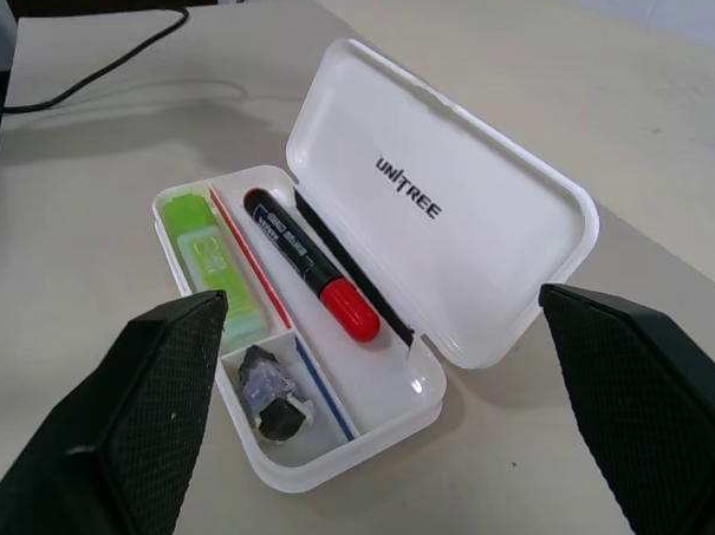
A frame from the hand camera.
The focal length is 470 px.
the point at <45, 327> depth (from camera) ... 22.7 cm
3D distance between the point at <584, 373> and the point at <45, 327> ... 24.2 cm
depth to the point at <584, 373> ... 8.5 cm
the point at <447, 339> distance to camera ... 20.6 cm
